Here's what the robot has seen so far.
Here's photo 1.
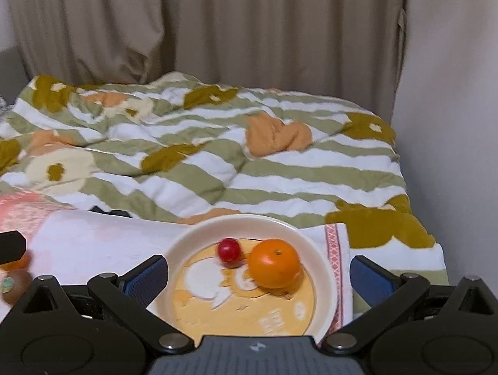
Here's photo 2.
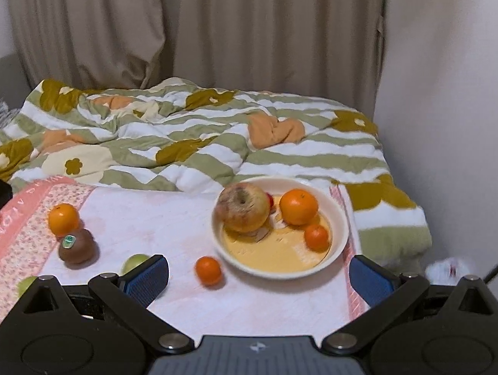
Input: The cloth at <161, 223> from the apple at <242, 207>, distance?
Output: 0.143 metres
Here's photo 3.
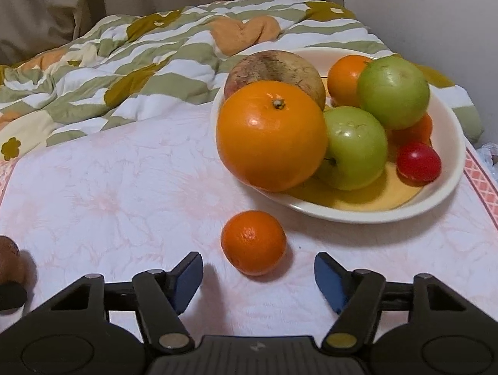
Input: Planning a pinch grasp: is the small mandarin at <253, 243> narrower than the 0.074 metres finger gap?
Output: Yep
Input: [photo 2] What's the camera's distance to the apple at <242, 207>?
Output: 0.384 metres
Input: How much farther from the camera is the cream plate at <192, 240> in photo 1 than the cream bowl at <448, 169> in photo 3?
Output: 0.173 metres
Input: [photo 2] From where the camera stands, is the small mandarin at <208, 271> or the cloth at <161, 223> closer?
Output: The small mandarin
